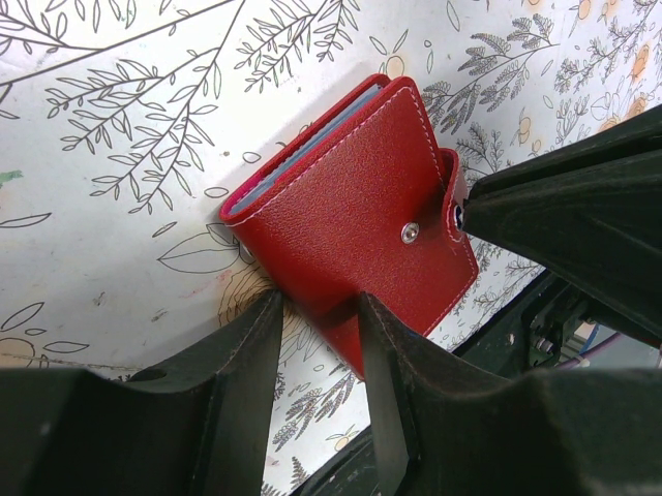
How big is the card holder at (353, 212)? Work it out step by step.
True span ≈ 8.2 cm
Edges: (289, 297), (456, 156)
Apparent span = √((456 − 289)² + (297 − 156)²) = 219 px
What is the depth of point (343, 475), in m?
0.228
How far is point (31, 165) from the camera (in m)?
0.095
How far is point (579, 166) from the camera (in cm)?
12.9
